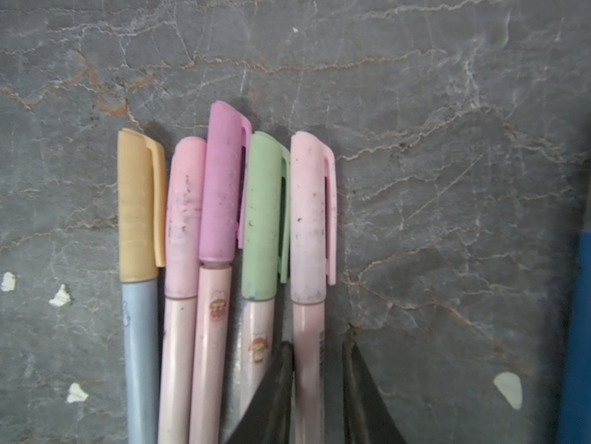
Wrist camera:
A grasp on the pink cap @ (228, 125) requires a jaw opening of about 13 mm.
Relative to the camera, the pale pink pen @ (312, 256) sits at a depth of 89 mm.
